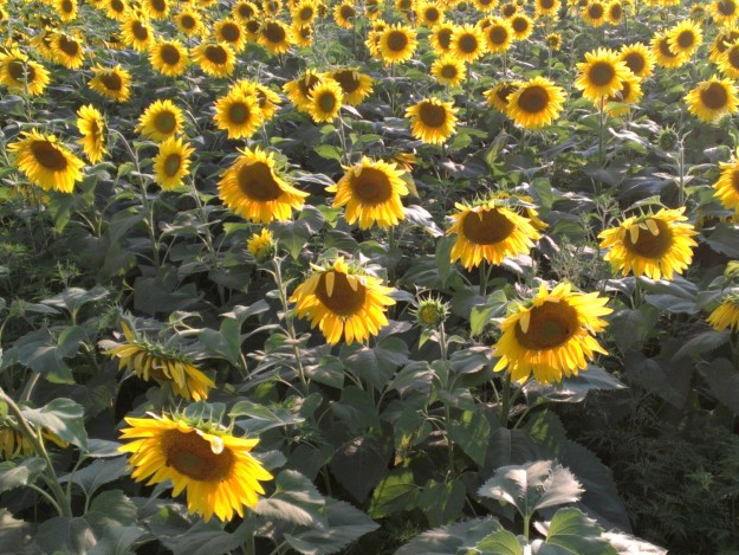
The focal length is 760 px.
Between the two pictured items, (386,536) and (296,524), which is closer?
(296,524)

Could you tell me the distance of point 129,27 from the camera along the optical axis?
25.8 ft

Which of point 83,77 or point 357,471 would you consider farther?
point 83,77

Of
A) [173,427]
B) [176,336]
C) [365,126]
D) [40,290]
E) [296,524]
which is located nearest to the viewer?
[173,427]

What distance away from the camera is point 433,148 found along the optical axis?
615 centimetres

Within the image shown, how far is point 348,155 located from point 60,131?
2101 mm

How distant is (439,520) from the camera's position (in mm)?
2693

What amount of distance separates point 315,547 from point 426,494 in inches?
23.7

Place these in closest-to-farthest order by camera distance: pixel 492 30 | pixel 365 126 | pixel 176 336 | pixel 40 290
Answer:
pixel 176 336, pixel 40 290, pixel 365 126, pixel 492 30

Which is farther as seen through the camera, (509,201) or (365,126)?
(365,126)

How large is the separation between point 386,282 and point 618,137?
8.63ft

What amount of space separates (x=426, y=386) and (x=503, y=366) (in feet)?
1.14

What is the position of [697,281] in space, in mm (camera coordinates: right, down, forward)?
(1844, 21, 4190)

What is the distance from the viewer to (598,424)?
3.50 meters

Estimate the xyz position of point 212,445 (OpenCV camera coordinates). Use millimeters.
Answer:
(-396, 425, 1975)

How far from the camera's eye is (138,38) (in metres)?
7.98

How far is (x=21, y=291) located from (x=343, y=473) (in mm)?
2688

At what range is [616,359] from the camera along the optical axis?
3773mm

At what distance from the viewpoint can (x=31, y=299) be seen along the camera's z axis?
4.60 meters

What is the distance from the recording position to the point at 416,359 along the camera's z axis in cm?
365

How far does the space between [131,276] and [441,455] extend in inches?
109

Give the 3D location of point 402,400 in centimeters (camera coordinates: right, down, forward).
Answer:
(14, 50, 314)

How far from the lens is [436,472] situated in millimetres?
3156
